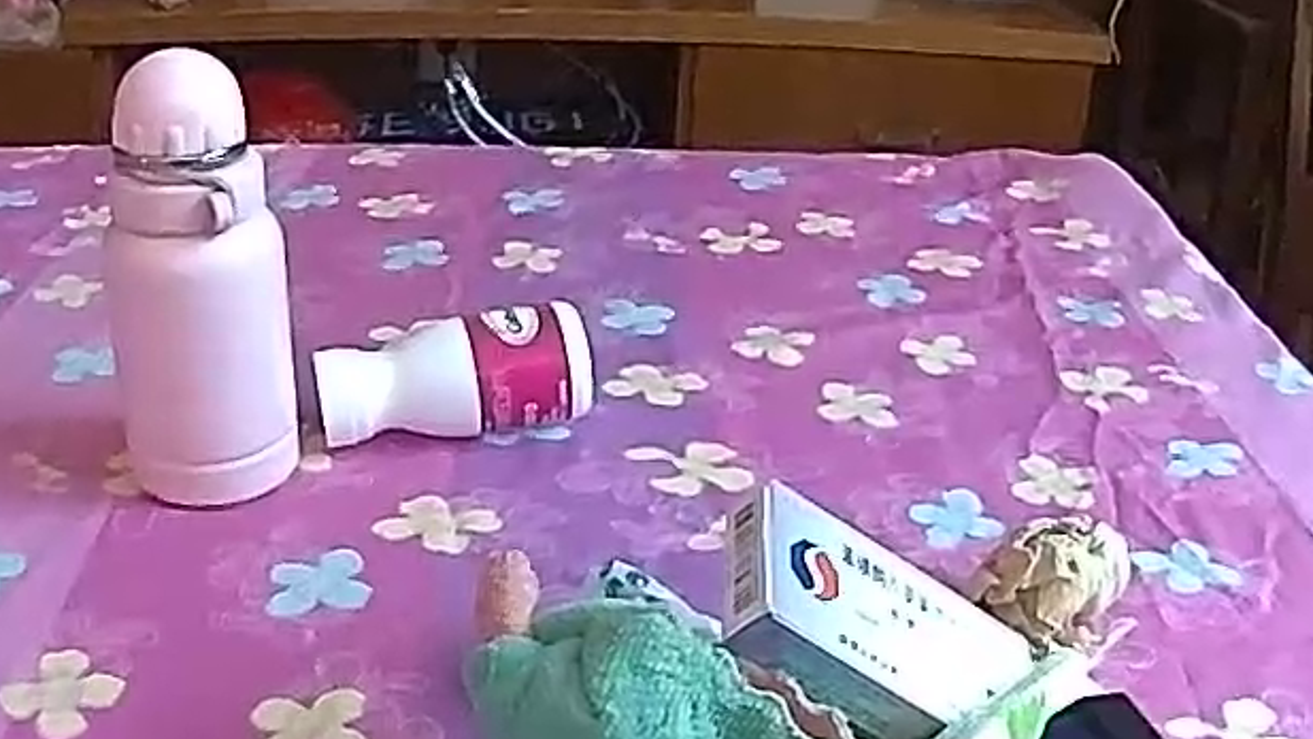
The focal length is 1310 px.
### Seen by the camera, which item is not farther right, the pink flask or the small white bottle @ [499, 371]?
The pink flask

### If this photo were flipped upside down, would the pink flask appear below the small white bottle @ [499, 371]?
Yes

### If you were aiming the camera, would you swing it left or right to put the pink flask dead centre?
Left

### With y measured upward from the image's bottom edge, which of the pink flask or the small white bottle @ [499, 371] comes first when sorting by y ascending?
The small white bottle

